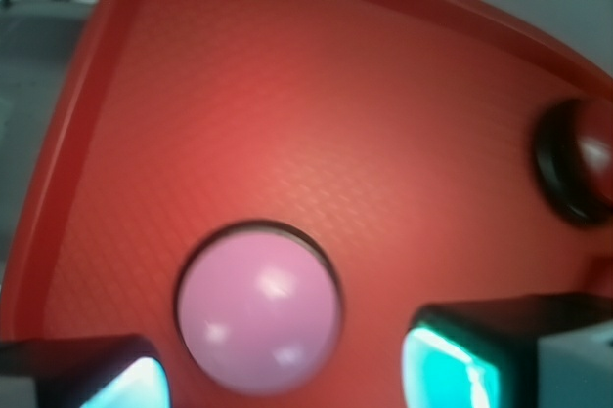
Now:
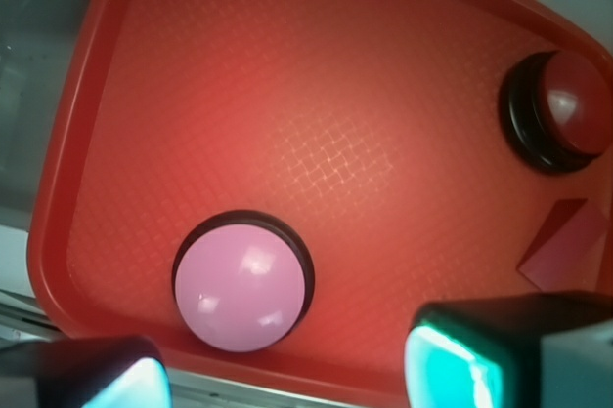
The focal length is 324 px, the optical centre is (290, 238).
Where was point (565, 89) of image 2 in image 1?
[600, 139]
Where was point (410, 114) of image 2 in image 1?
[436, 161]
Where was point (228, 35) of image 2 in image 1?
[240, 70]
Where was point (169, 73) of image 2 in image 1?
[173, 109]
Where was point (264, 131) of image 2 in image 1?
[277, 176]
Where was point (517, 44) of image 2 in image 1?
[545, 89]
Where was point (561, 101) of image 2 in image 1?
[596, 151]
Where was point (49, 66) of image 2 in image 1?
[38, 95]
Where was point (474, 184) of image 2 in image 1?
[505, 239]
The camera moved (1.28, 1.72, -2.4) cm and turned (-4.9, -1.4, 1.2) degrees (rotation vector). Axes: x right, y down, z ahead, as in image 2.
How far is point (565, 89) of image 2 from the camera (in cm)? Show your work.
In image 1: (600, 139)
Lens distortion: too large to triangulate
Depth ≈ 18.8 cm
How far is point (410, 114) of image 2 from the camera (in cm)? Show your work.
In image 1: (436, 161)
Lens distortion: small
Without the rotation = (436, 161) rotated by (4.9, 1.4, -1.2) degrees = (447, 127)
Parallax in x = 447 - 410 = 37 px
Pixels from centre = 447 - 290 = 157 px
Depth = (focal length * move right - pixels from centre * move ahead) / parallax = (324 * 1.28 - 157 * (-2.4)) / 37 = (414.72 - (-376.8)) / 37 = 791.52 / 37 = 21.4 cm
